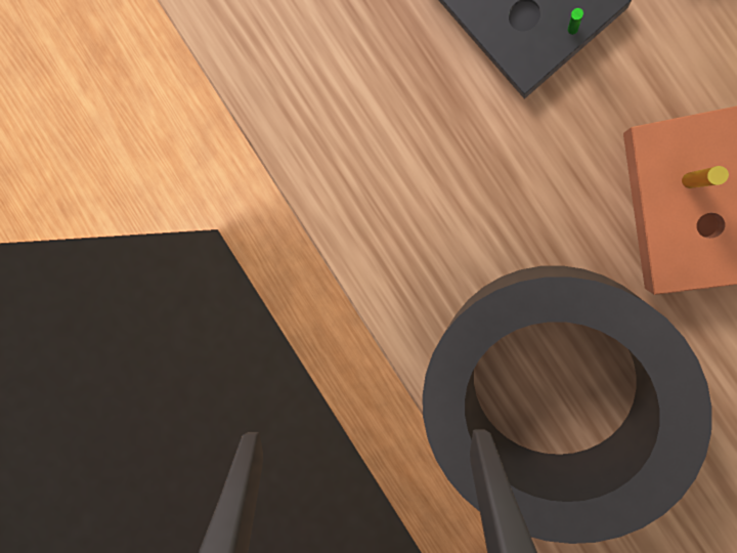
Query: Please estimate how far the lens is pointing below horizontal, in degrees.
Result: 74°
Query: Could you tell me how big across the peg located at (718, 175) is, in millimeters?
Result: 7 millimetres
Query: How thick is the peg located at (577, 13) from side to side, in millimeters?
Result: 4 millimetres
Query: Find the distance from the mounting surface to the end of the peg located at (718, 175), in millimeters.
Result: 34 millimetres
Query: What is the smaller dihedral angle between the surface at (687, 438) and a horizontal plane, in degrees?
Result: 0°
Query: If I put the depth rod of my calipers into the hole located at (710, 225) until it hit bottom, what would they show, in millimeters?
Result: 9 millimetres
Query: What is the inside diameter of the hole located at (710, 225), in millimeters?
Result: 11 millimetres
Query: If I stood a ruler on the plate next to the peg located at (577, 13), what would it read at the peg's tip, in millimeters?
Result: 20 millimetres
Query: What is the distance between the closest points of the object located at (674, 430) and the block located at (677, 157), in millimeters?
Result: 5 millimetres
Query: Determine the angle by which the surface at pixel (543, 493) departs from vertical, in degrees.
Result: 1°
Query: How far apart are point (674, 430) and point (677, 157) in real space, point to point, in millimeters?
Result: 111 millimetres
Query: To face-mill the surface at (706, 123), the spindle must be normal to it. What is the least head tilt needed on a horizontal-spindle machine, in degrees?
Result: 90°
